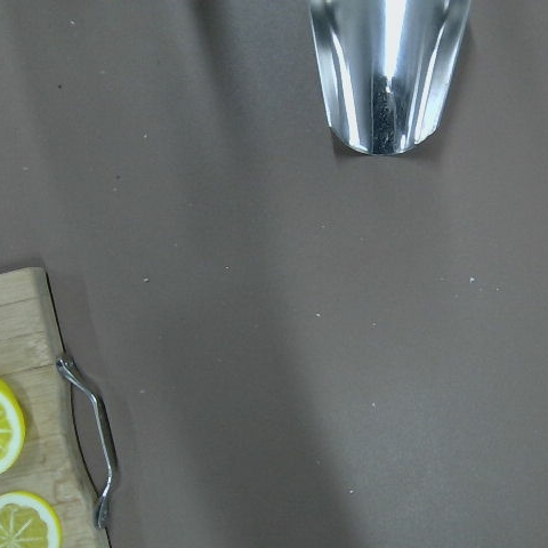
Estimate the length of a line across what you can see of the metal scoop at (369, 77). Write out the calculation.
True size ~ 8.1 cm
Endpoints: (321, 77), (450, 77)
Size in the image = 450 - 321 = 129 px
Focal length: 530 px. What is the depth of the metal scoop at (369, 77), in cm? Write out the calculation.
Depth = focal length * true size / size in the image = 530 * 8.1 / 129 = 33.3 cm
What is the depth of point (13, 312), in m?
0.346
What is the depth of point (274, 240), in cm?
35.4
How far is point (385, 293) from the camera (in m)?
0.351
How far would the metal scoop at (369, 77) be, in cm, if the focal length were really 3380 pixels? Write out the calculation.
Depth = focal length * true size / size in the image = 3380 * 8.1 / 129 = 212.2 cm
